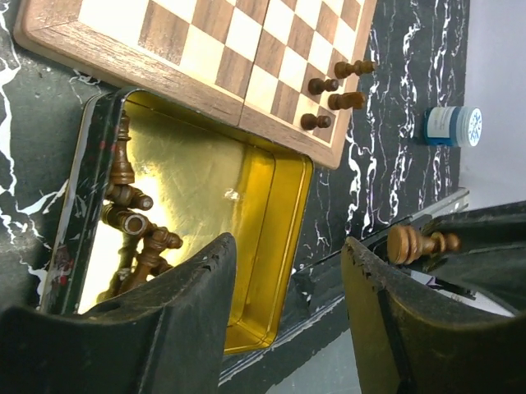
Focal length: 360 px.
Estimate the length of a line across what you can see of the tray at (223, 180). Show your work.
Physical size ~ 17.6 cm
Edges: (66, 194), (296, 247)
Apparent size = sqrt((296 - 66)**2 + (247 - 194)**2) = 236 px
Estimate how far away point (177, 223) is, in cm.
28.0
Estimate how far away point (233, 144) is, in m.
0.307
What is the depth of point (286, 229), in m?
0.313
